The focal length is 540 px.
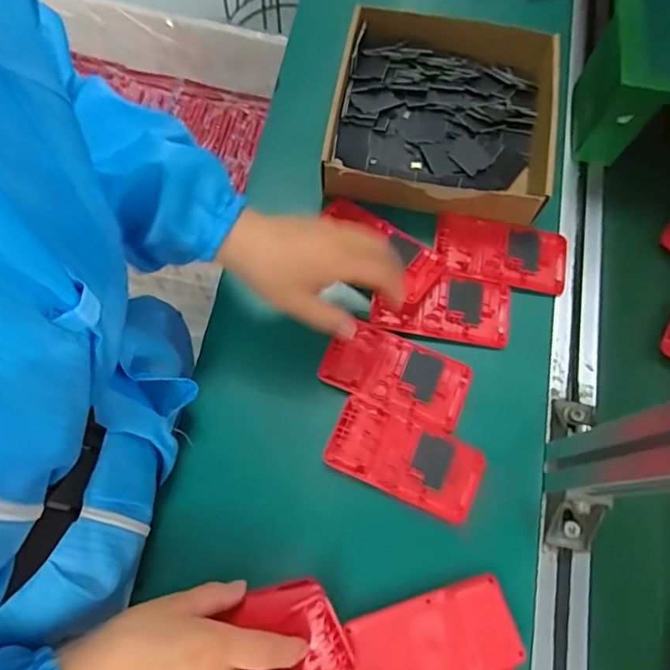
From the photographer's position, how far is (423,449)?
434 millimetres

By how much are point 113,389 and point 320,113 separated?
60.5cm

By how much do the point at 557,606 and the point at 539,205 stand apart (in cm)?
32.8

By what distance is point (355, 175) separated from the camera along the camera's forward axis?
0.470 m

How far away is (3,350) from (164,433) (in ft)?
0.616

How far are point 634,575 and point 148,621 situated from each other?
1.264 feet

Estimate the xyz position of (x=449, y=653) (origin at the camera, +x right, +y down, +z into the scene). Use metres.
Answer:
(0.080, 0.223, 0.378)

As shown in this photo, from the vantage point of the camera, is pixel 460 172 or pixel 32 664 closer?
pixel 32 664

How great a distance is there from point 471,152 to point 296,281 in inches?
10.12

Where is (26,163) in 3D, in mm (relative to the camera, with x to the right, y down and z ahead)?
(-125, -70, 223)

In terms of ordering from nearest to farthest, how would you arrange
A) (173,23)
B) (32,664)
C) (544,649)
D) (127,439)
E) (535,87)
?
(32,664), (127,439), (544,649), (535,87), (173,23)

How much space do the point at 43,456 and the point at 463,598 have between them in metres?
0.307

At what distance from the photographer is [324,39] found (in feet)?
2.424

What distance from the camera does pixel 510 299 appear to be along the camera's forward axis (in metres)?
0.490

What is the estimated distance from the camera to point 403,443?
437 mm

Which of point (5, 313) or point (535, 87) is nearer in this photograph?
point (5, 313)

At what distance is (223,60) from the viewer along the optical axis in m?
1.089

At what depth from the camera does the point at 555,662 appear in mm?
416

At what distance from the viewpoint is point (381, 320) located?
18.73 inches

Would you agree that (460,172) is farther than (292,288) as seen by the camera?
Yes

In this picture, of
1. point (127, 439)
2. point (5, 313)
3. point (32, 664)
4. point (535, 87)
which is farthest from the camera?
point (535, 87)

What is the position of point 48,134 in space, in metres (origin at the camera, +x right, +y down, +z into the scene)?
(-0.118, -0.083, 0.226)

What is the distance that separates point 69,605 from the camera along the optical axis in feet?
1.067
